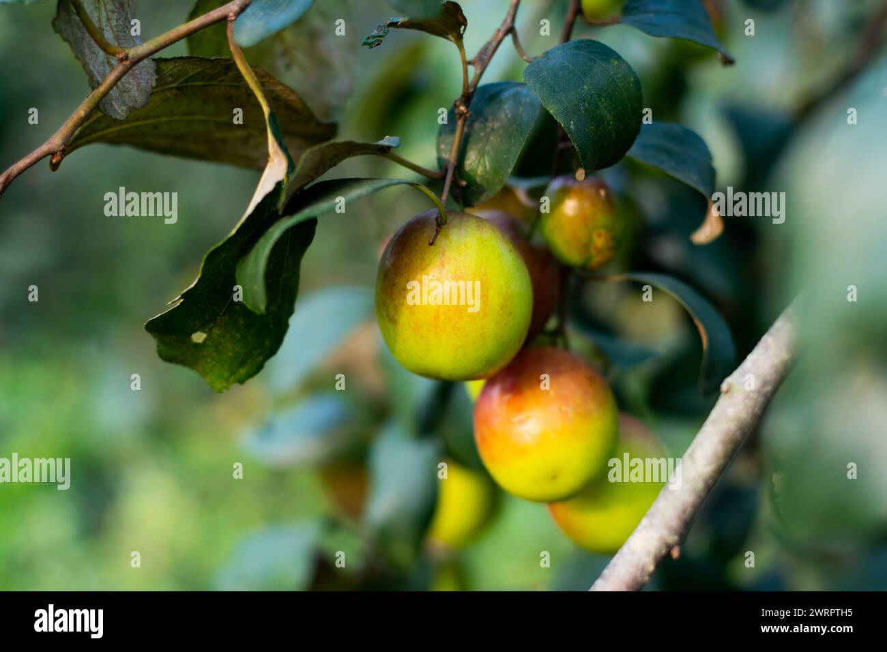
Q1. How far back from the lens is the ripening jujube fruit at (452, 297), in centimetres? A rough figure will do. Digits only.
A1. 24

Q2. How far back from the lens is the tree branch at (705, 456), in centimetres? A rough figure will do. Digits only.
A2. 23

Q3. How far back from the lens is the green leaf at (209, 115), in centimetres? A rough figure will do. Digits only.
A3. 27

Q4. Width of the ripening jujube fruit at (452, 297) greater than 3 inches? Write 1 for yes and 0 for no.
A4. 0

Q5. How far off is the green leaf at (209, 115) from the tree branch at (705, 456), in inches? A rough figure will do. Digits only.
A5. 5

